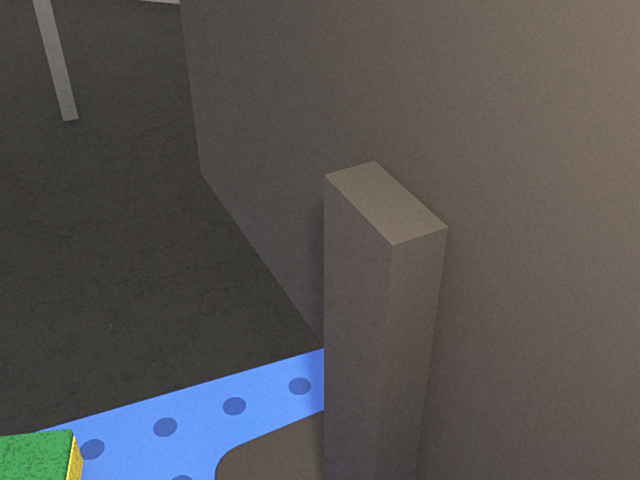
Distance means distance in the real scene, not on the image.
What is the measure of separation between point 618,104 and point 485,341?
4.61 inches

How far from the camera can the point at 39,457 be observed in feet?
1.534

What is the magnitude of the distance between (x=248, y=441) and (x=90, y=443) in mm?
120

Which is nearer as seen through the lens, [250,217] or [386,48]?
[386,48]

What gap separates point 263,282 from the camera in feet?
5.520

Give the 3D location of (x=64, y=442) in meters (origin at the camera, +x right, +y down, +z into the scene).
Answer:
(-0.175, 0.139, 0.477)

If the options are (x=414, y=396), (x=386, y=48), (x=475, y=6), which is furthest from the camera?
(x=414, y=396)

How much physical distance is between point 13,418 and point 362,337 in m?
1.262

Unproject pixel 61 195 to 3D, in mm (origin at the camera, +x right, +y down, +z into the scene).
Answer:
(-737, -127, 1983)

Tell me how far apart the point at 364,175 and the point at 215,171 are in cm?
28.5

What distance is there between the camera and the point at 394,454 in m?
0.344

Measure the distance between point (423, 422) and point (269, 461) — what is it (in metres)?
0.192

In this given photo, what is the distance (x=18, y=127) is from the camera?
2.302 metres

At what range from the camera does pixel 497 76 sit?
0.715 ft

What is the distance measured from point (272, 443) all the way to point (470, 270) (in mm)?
296

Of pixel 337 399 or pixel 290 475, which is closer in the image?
pixel 337 399

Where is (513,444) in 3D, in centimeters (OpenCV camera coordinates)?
(7.6, 8.0, 27.2)

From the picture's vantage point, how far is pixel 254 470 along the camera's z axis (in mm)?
491

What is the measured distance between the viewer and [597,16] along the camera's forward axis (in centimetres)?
17.7

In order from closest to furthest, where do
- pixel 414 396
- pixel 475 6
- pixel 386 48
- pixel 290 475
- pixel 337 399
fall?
1. pixel 475 6
2. pixel 386 48
3. pixel 414 396
4. pixel 337 399
5. pixel 290 475

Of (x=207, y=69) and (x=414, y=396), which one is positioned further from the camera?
(x=207, y=69)

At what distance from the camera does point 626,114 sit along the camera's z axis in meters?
0.177

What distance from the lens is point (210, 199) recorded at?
196.4 cm
